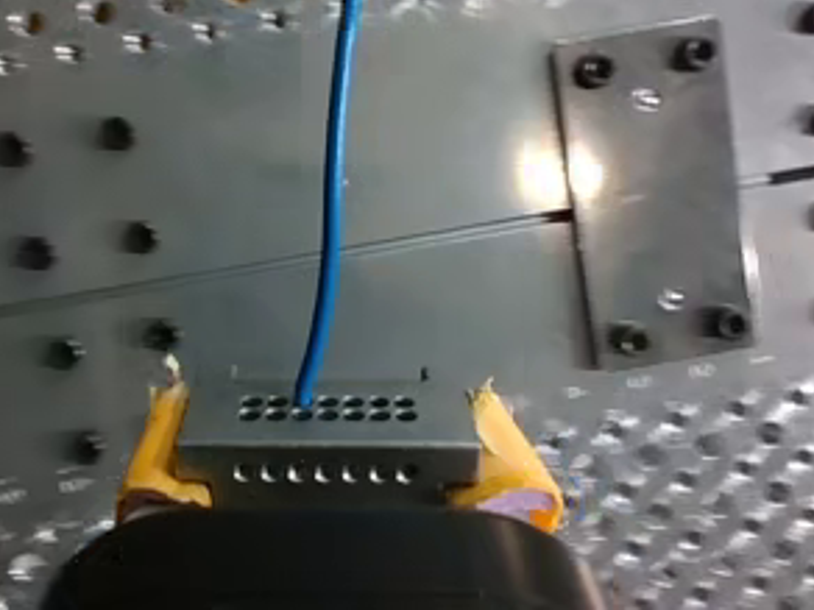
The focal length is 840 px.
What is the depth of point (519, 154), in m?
0.253
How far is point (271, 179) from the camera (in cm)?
25.0
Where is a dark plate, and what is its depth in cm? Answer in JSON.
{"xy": [656, 193], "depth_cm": 25.2}
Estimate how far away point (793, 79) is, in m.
0.254
